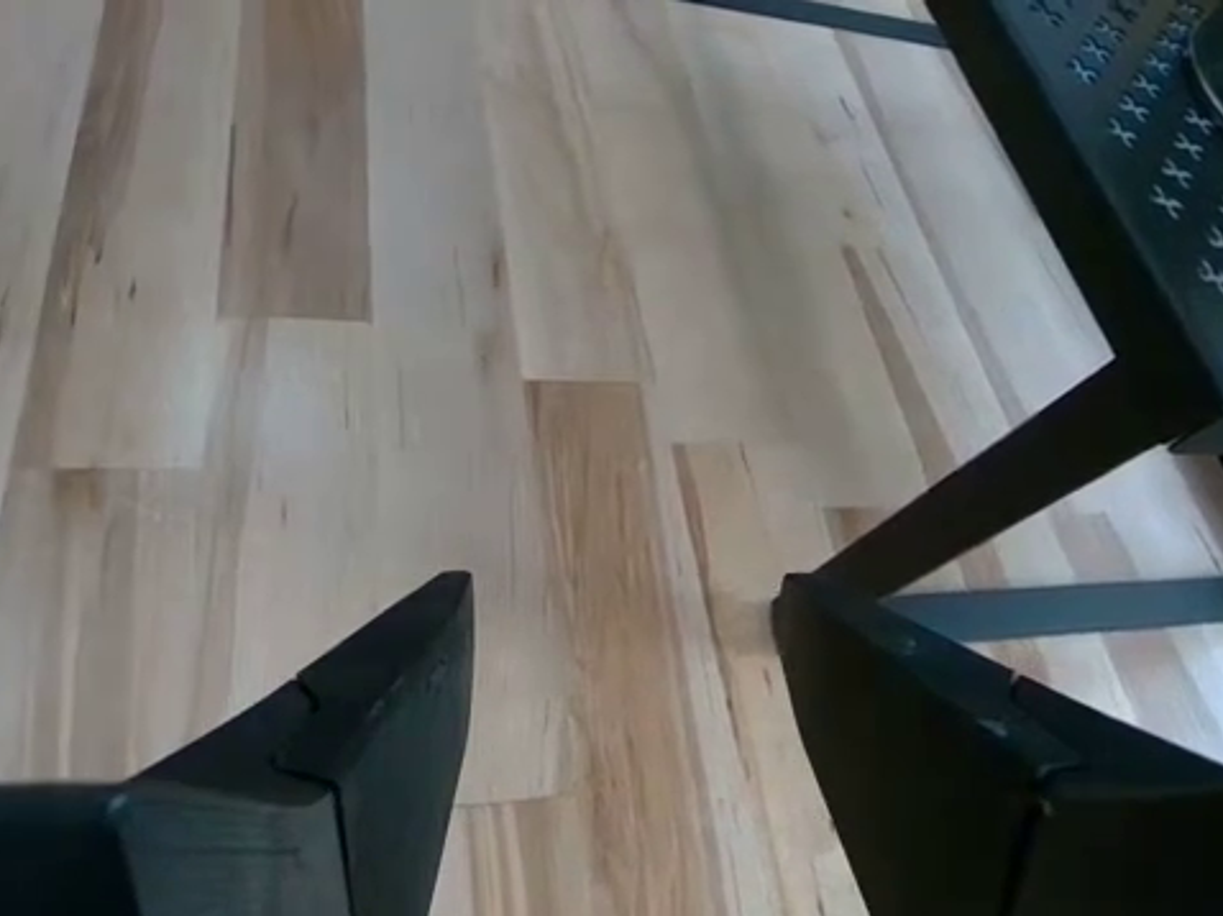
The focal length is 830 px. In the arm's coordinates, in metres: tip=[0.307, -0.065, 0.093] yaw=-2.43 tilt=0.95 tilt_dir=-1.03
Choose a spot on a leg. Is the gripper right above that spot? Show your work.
Leg: at (1096, 431)
Spot straight below the gripper: (500, 776)
Gap right in the image ≈ 0.076 m
Gap up in the image ≈ 0.033 m
Image right, in the arm's axes = (cos(yaw), sin(yaw)) = (cos(-2.43), sin(-2.43)) = (-0.757, -0.653)
Image up, in the arm's axes = (-sin(yaw), cos(yaw)) = (0.653, -0.757)
Move = gap right × image right + gap up × image up = 0.076 × (-0.757, -0.653) + 0.033 × (0.653, -0.757) = (-0.036, -0.075) m
New position = tip + move = (0.307, -0.065) + (-0.036, -0.075) = (0.271, -0.140) m
Distance to move = √((-0.036)² + (-0.075)²) = 0.083 m
Lined up (within 0.02 m)? 0.083 ≥ 0.02, so no
